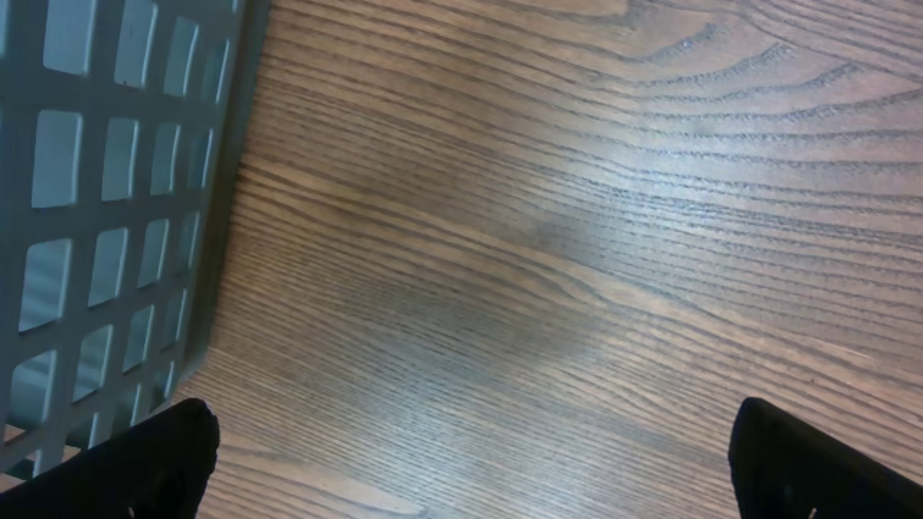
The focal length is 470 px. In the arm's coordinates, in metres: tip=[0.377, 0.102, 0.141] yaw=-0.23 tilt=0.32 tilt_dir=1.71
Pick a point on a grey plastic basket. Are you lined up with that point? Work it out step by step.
Grey plastic basket: pixel (126, 91)
Spot straight below the gripper: (498, 282)
Gap right in the image ≈ -0.109 m
Gap up in the image ≈ 0.076 m
Image right, in the arm's axes = (cos(yaw), sin(yaw)) = (cos(-0.23), sin(-0.23)) = (0.974, -0.228)
Image up, in the arm's axes = (-sin(yaw), cos(yaw)) = (0.228, 0.974)
Move = gap right * image right + gap up * image up = -0.109 * (0.974, -0.228) + 0.076 * (0.228, 0.974) = (-0.089, 0.099) m
Goal = tip + move = (0.377, 0.102) + (-0.089, 0.099) = (0.288, 0.201) m
Length of the move = sqrt((-0.089)^2 + 0.099^2) = 0.133 m
Lined up (within 0.02 m)? 0.133 >= 0.02, so no
